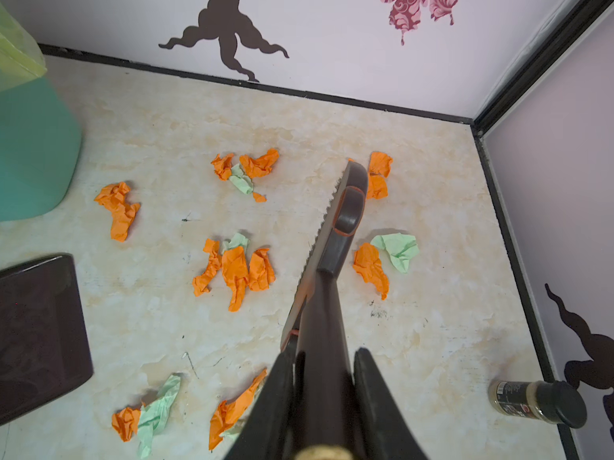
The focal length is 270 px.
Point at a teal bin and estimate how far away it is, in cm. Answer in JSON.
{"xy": [8, 151], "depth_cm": 30.5}
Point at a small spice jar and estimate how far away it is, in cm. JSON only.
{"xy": [539, 401], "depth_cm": 31.1}
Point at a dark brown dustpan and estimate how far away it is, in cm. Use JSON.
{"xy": [16, 336], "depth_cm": 31.8}
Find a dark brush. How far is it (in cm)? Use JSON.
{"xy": [337, 241], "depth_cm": 14.7}
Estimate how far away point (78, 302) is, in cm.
34.5
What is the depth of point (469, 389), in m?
0.383
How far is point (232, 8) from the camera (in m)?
0.486
